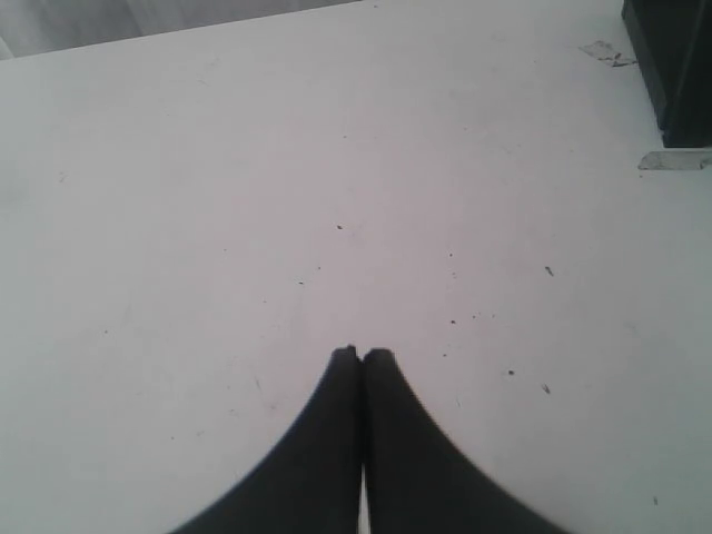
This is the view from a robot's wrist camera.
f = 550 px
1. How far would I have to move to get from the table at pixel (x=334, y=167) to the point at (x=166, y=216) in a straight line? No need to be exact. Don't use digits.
Fourteen centimetres.
